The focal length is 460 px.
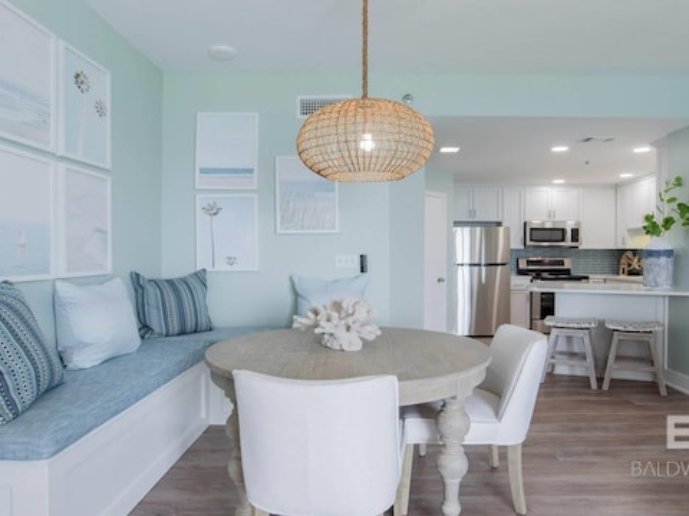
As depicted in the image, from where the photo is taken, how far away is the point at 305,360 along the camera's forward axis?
5.69 ft

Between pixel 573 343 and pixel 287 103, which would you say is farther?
pixel 573 343

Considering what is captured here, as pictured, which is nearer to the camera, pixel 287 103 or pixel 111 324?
pixel 111 324

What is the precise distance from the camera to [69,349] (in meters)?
2.21

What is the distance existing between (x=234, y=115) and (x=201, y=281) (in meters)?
1.27

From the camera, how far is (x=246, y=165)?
3.47m

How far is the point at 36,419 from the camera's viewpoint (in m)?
1.53

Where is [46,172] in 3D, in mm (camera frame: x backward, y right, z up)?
(-2255, -1432, 411)

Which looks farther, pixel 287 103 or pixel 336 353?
pixel 287 103

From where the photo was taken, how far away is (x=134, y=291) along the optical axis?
303cm

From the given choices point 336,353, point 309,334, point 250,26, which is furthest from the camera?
point 250,26

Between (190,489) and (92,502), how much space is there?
1.74 feet

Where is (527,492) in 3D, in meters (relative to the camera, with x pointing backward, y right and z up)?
(-2.12, 0.86, -1.10)

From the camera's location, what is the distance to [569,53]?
301 cm

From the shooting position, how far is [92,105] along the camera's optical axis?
2.62 meters

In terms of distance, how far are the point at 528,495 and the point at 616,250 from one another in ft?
19.4

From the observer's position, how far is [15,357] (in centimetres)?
159

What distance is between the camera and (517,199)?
6.63m

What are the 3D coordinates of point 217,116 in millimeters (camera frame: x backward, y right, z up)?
(-3477, -952, 1063)

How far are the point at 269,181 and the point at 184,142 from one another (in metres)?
0.70

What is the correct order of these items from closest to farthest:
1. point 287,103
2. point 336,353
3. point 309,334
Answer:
point 336,353 → point 309,334 → point 287,103

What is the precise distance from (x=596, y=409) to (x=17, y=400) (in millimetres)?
3402

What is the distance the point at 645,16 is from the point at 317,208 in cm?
234
